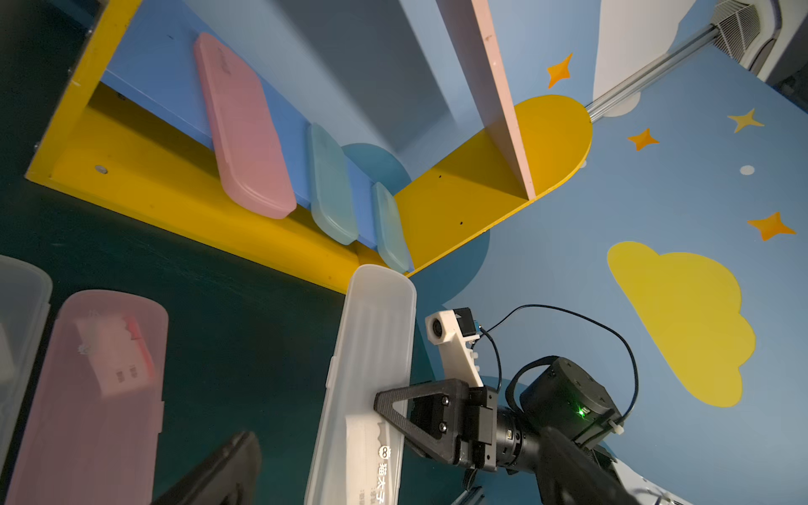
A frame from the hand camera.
fingertip plane to the pink case at (253, 174) - 22.4 cm
the pink case at (253, 174) height off gripper centerline, wrist view - 4.6 cm up
gripper lateral delta to the pink case at (253, 174) - 14.1 cm left
